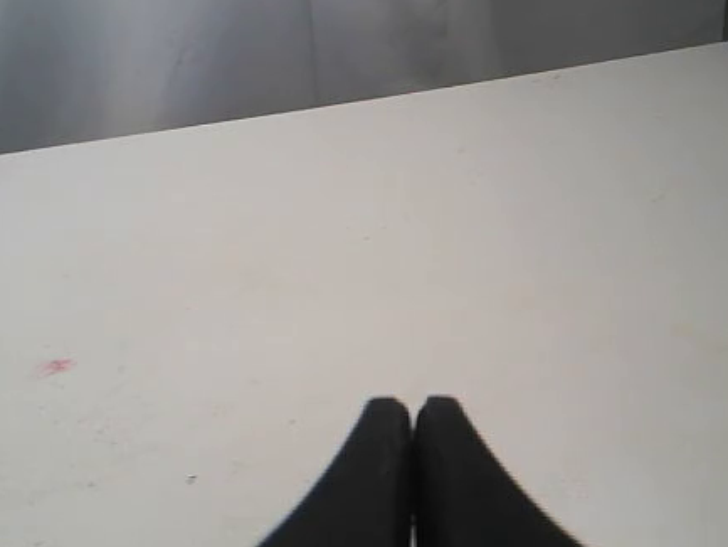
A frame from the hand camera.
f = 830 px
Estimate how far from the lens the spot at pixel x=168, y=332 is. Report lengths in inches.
approx. 17.8 inches

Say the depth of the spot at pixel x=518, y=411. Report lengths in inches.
approx. 14.3 inches

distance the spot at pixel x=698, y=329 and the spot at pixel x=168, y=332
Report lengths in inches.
approx. 10.7 inches

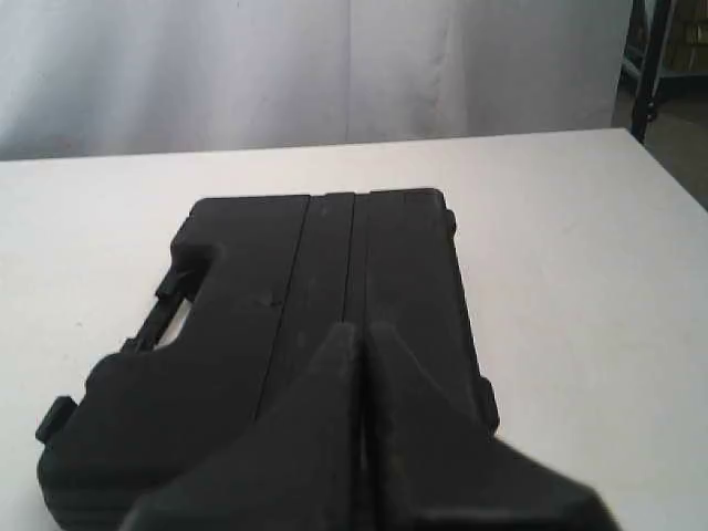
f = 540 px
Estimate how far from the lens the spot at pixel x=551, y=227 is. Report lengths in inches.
approx. 19.2 inches

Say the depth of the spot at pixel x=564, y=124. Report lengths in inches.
approx. 31.9 inches

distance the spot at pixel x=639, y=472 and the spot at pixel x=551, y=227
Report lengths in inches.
approx. 9.5 inches

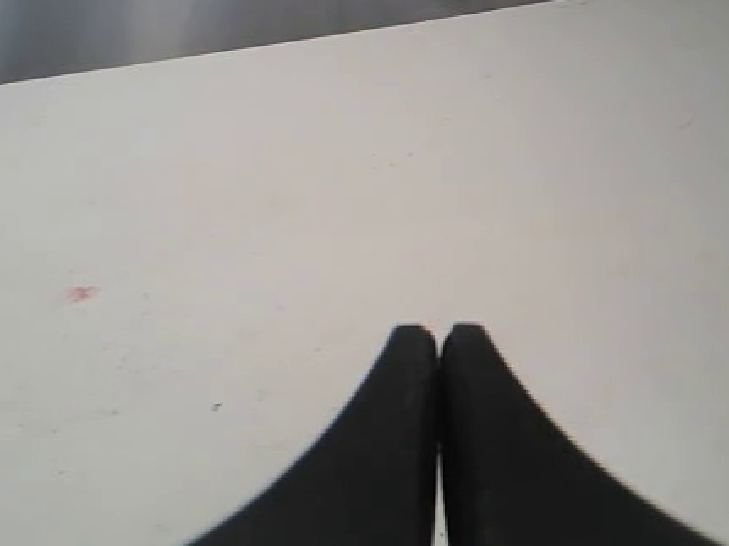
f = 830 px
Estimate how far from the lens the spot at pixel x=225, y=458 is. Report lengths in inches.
approx. 13.8 inches

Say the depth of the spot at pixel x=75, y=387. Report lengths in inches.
approx. 15.6 inches

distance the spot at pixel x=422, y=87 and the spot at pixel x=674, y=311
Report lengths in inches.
approx. 10.4 inches

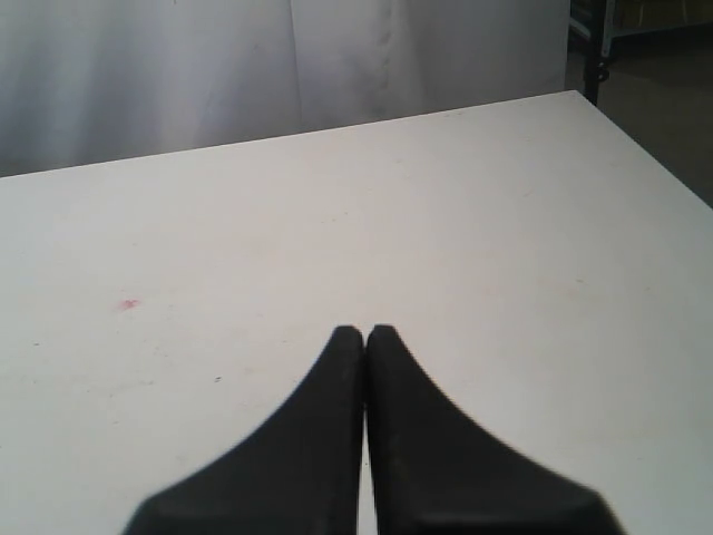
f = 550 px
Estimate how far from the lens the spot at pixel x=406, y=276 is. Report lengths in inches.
approx. 16.5 inches

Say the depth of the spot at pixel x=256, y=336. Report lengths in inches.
approx. 15.3 inches

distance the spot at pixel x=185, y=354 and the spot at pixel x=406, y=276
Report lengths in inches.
approx. 6.6 inches

